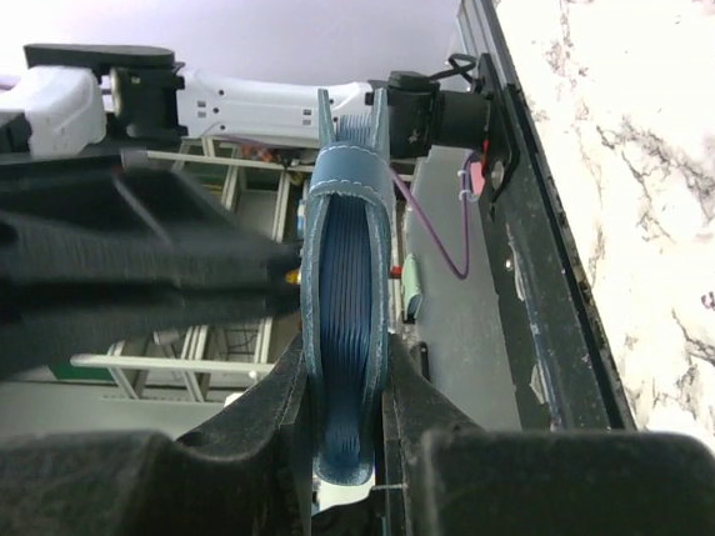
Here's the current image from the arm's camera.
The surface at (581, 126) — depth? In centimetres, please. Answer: Roughly 36.2 cm.
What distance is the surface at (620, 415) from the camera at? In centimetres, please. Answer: It's about 29.2 cm away.
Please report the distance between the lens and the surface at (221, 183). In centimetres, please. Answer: Approximately 293.3 cm.
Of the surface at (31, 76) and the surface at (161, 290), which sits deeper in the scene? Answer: That would be the surface at (31, 76).
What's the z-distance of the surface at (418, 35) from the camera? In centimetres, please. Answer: Somewhere near 78.1 cm.
